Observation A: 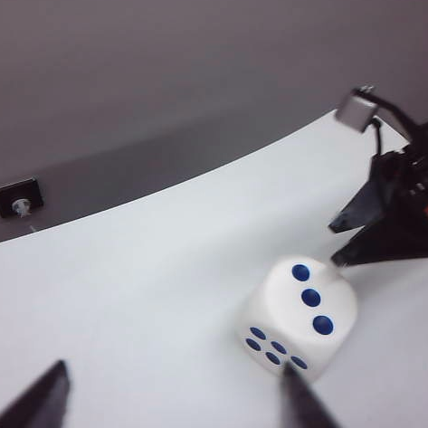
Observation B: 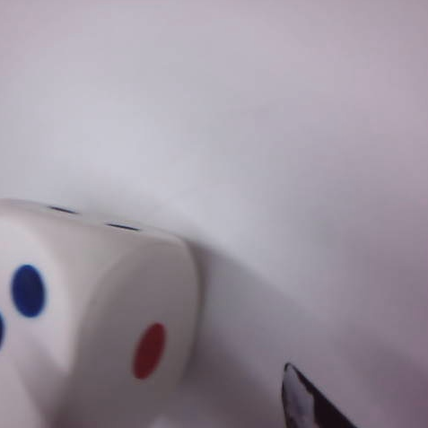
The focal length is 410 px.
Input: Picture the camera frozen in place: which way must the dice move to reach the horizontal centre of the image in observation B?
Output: right
